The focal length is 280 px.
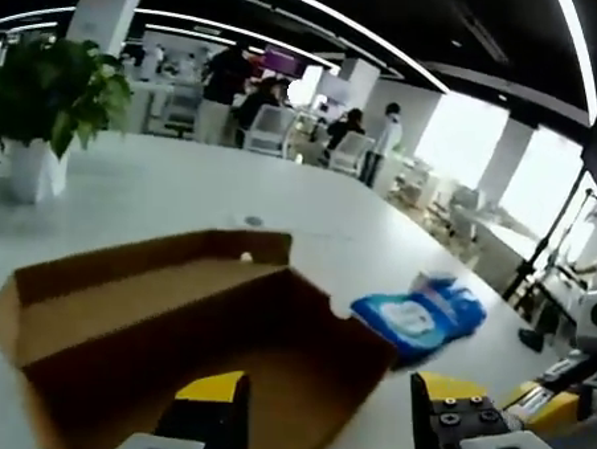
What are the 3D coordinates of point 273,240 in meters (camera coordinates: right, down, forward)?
(-0.030, 0.019, 0.332)

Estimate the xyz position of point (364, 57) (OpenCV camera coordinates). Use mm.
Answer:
(1378, -3875, 5501)

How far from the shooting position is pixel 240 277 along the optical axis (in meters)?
0.28

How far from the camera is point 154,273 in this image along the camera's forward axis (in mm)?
307

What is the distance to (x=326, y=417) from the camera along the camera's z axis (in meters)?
0.23

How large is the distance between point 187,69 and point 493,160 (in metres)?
6.44

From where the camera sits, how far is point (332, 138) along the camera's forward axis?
3.21 metres

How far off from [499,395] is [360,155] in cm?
317.8

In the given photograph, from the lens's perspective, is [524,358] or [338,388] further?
[524,358]

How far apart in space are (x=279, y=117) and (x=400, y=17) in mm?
3074

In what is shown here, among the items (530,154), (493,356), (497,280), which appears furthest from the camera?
(530,154)

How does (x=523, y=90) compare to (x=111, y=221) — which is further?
(x=523, y=90)

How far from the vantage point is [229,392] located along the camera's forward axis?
8.5cm

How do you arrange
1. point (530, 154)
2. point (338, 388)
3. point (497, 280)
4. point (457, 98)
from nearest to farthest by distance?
1. point (338, 388)
2. point (497, 280)
3. point (530, 154)
4. point (457, 98)

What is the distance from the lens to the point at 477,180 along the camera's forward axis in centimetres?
438.3

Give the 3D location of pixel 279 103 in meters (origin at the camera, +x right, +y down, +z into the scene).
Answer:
(-0.218, -1.256, 2.738)

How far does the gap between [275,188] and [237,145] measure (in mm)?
2233

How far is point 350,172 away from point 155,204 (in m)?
3.02

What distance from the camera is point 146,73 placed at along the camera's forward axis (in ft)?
13.42

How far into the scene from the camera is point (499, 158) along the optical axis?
13.363 ft

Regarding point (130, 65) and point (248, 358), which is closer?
point (248, 358)

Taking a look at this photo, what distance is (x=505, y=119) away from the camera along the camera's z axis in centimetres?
395.9

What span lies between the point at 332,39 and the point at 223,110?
13.334 feet
